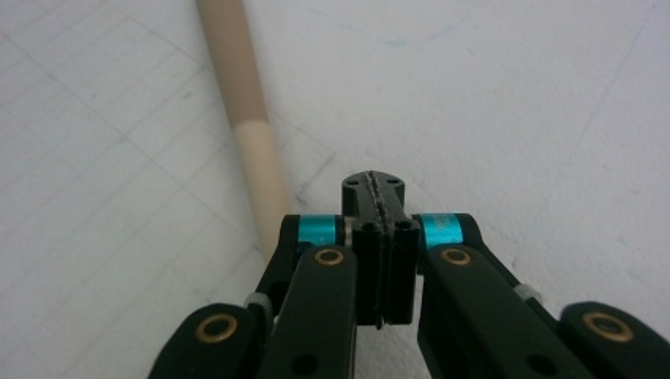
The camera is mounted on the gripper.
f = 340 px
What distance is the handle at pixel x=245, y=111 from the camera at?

14.4cm

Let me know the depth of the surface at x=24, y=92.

15.5cm

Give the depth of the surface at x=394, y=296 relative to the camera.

7.6cm

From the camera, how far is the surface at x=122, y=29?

17.0cm

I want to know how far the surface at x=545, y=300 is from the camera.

11.0cm

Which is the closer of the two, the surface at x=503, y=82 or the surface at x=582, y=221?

the surface at x=582, y=221

